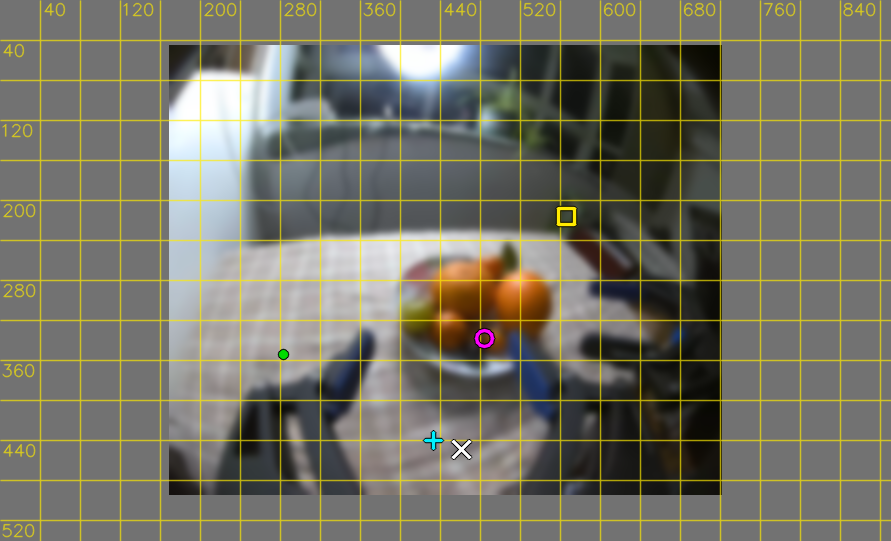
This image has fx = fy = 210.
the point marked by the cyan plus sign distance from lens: 14 cm.
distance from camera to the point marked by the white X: 14 cm.
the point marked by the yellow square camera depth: 82 cm.
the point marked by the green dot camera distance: 17 cm.
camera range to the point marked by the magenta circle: 21 cm.
